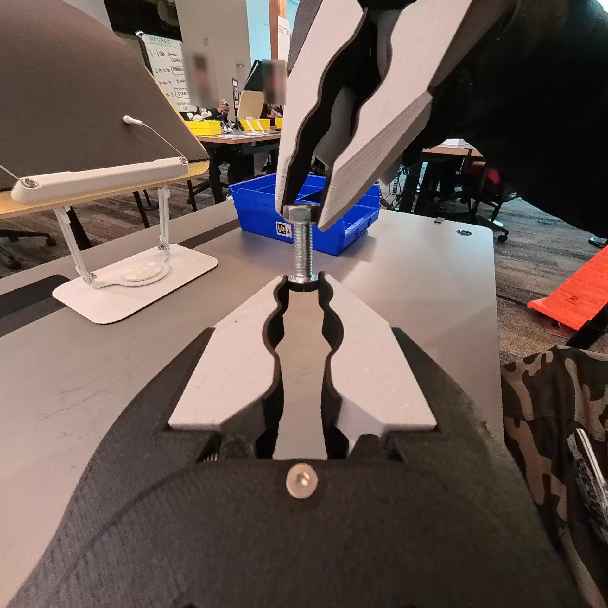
What's the straight distance from the surface at 548,325 over to the nut seen at 301,279, in mm? Number only.
Answer: 1880
What depth would a depth sensor at the camera report for the surface at 477,86, in mm? Number only.
Answer: 162
What depth would a depth sensor at the camera report for the nut seen at 301,279, in mm? Number only.
Answer: 132
Report the point-to-point distance between the surface at 212,443 and the surface at 56,380. (Unit: mm) Number only.
Answer: 342
does the surface at 131,139 sit further than 200 mm away from the lens
Answer: yes
how far away is the surface at 83,210 from the surface at 40,511
(Unit: mm) Number only.
Answer: 3590
How far does the camera sit from the surface at 83,210, in mm? Number only.
Answer: 2776
